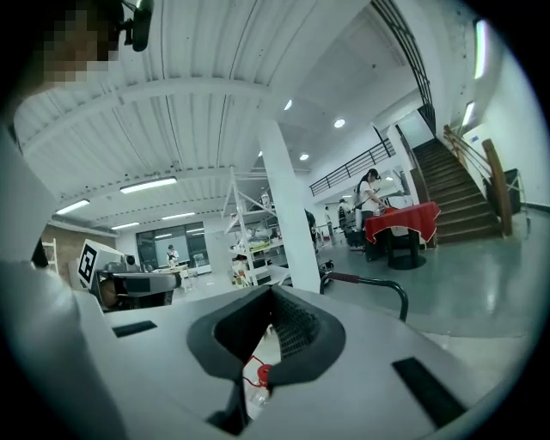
What's the depth of point (305, 182) in this frame?
Estimated at 8.24m.

Is the separation between point (172, 167) and the camera under 1m?
no

Estimate how far from the lens point (199, 279) is.
Roughly 4.64m.

What's the z-distance of point (181, 223) from the camera?
Looks like 5.30m.

